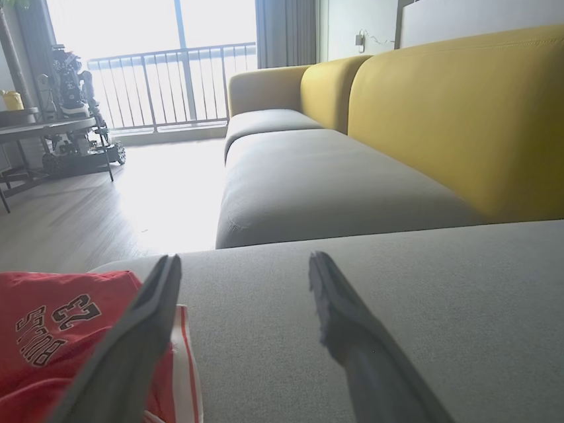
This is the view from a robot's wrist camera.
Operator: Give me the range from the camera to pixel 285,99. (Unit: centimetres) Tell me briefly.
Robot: I'd estimate 243 cm.
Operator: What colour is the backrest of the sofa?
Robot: The backrest of the sofa is yellow.
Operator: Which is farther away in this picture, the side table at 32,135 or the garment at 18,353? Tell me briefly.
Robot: The side table is more distant.
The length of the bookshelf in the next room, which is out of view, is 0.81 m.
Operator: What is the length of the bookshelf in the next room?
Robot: 0.81 m
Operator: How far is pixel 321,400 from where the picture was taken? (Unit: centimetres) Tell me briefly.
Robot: Its depth is about 26 cm.
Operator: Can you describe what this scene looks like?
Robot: The view runs along a long sofa in a bright room, with a piece of clothing with lettering lying on the seat near the gripper. In the background there is a table, a dark machine on a wheeled base, and a large window with a railing outside.
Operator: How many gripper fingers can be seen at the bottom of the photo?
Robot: Two
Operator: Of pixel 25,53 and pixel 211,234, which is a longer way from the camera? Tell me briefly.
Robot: My answer is pixel 25,53.
